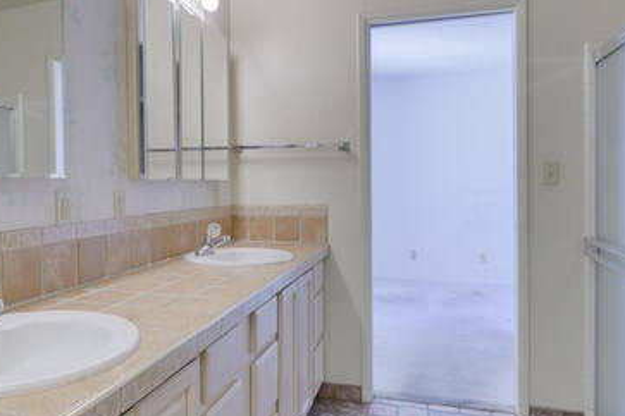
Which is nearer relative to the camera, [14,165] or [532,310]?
[14,165]

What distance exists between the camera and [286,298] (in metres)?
1.85

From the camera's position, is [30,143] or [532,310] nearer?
[30,143]

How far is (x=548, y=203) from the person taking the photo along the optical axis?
8.01ft

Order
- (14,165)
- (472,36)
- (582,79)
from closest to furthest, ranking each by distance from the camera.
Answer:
(14,165) < (582,79) < (472,36)

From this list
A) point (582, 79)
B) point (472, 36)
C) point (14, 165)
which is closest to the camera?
point (14, 165)

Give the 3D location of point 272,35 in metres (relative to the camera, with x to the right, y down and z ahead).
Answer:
(-0.22, -0.92, 2.63)

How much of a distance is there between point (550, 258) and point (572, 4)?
3.75ft

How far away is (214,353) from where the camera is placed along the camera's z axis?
1192 mm

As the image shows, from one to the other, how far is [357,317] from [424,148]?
3.62m

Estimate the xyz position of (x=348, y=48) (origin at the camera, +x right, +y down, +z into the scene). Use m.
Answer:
(0.17, -0.81, 2.56)

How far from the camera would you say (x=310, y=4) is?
2.59 m

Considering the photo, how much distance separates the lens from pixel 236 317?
1306 millimetres

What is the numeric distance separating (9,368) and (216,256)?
3.86 ft

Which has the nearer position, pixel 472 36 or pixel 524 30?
pixel 524 30

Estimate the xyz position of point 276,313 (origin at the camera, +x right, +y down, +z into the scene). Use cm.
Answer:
(-13, 36, 173)

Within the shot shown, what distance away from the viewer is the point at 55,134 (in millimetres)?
1337

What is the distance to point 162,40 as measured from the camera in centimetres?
188

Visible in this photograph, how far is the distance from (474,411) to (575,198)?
3.65ft

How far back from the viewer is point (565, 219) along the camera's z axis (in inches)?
95.9

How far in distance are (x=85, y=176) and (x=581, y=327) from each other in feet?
7.27

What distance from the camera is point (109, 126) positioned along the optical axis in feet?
5.25

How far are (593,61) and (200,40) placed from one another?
5.70ft
